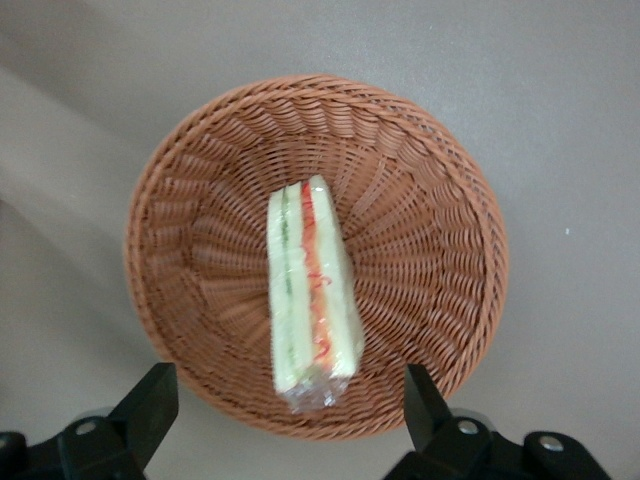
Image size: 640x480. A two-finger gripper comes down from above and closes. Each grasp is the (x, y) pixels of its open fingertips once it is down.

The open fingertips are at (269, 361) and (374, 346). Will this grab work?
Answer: Yes

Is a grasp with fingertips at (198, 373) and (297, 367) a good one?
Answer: No

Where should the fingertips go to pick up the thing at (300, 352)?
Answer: [[249, 340], [375, 304]]

